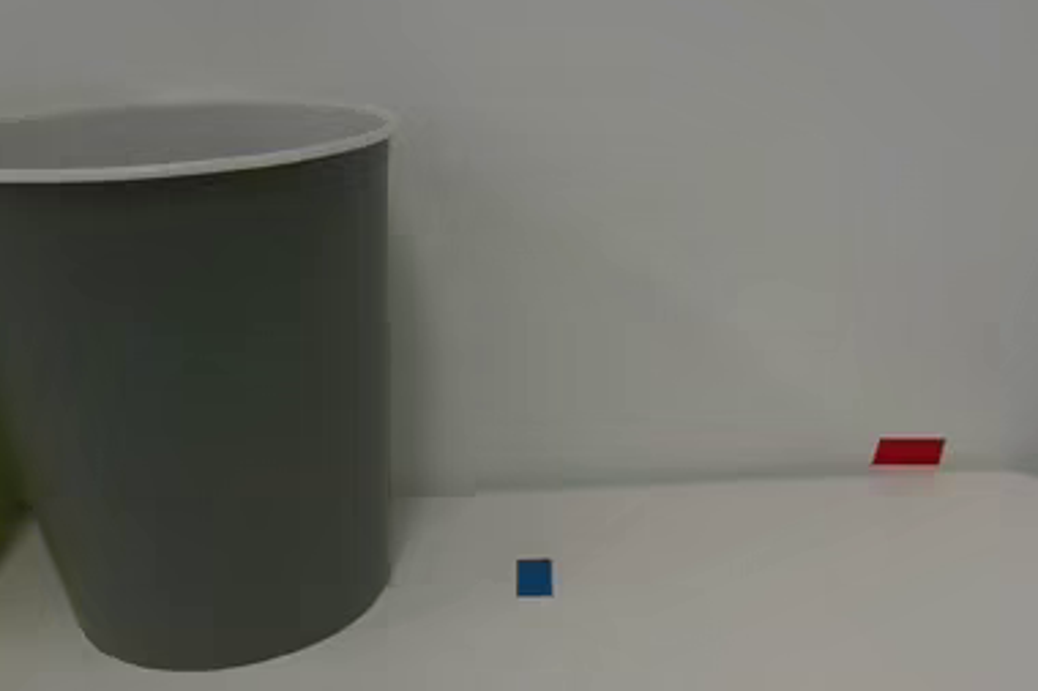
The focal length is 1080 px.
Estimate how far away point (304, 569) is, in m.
0.489
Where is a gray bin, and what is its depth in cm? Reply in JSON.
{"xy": [198, 389], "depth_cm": 42.0}
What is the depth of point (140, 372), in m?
0.410
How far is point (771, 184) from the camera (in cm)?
59.3
